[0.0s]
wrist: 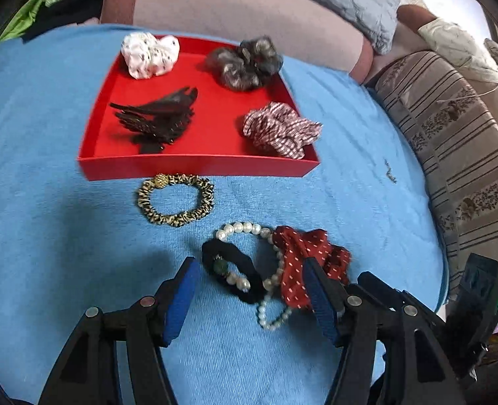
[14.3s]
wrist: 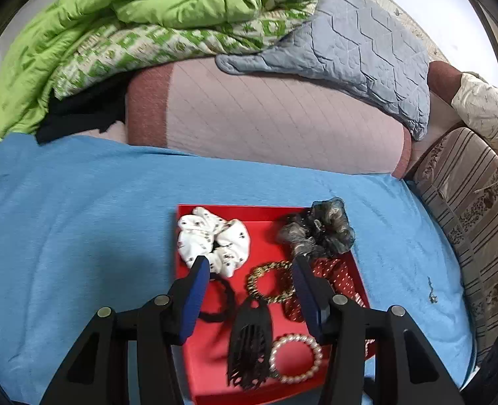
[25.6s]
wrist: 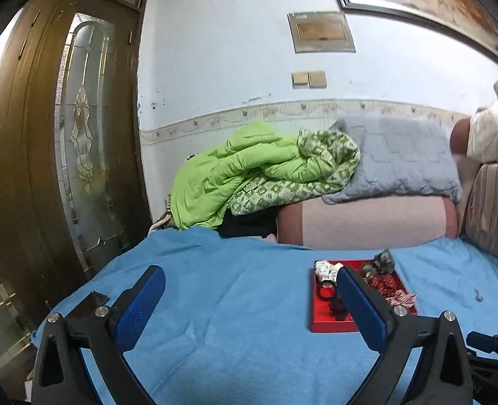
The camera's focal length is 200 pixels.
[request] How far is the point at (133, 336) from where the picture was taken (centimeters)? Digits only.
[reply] 6.2
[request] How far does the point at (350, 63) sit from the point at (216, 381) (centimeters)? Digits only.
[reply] 123.9
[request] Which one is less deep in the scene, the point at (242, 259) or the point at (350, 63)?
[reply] point at (242, 259)
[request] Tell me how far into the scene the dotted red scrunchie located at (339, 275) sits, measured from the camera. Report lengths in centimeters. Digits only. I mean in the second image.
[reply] 21.0
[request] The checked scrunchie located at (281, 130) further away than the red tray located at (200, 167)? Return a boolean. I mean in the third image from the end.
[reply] True
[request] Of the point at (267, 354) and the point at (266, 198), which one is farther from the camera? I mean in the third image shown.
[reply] point at (266, 198)
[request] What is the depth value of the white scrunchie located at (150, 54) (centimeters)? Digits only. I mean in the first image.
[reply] 18.0
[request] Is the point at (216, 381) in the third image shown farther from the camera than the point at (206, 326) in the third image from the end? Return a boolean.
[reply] True
